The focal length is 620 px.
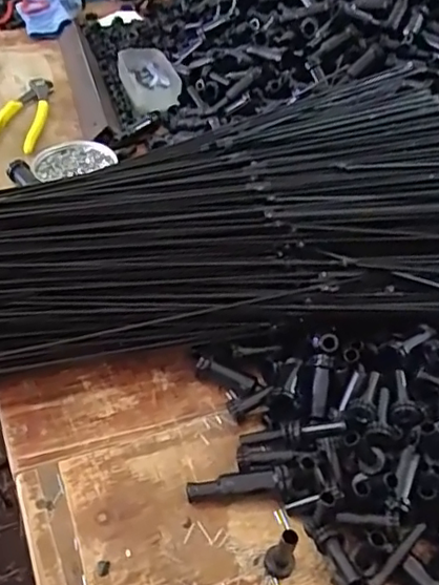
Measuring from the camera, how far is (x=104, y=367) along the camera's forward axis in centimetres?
48.1

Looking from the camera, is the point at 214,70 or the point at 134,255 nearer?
the point at 134,255

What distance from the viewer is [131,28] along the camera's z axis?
922 mm

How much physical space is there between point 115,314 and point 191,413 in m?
0.09

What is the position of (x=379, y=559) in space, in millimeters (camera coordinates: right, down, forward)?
(98, 164, 389)

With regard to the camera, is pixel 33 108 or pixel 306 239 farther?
pixel 33 108

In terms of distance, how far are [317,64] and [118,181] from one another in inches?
13.84

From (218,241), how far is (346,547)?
0.753 ft

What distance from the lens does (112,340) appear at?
0.46 metres

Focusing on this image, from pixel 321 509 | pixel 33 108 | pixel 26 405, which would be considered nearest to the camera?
pixel 321 509

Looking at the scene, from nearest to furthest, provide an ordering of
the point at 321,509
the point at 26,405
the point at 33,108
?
the point at 321,509 → the point at 26,405 → the point at 33,108

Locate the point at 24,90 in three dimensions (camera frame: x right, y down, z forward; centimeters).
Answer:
(-25.2, -26.1, 78.5)

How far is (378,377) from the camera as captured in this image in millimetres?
442

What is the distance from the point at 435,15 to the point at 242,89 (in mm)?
243

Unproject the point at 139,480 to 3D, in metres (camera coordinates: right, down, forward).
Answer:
(-0.055, 0.128, 0.419)

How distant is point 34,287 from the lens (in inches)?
17.64

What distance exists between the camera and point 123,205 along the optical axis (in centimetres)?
47.3

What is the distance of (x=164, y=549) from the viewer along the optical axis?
1.271ft

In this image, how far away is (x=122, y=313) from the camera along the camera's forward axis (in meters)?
0.45

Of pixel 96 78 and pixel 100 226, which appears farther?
pixel 96 78

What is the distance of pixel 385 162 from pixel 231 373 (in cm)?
21.7

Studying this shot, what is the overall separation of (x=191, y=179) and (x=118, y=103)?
0.33m

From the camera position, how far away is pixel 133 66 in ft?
2.71
